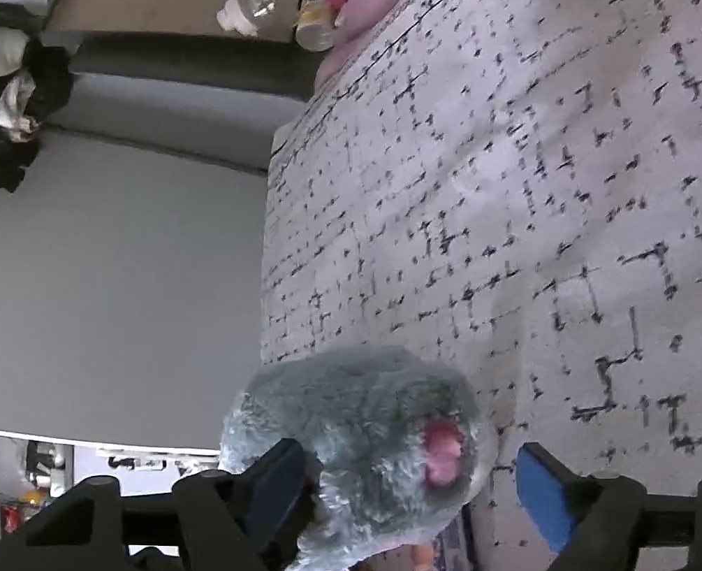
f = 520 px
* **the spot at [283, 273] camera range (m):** 0.588
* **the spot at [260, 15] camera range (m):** 0.660
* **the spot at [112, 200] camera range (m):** 1.457
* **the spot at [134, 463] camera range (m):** 1.567
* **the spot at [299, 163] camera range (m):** 0.594
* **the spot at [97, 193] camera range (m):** 1.439
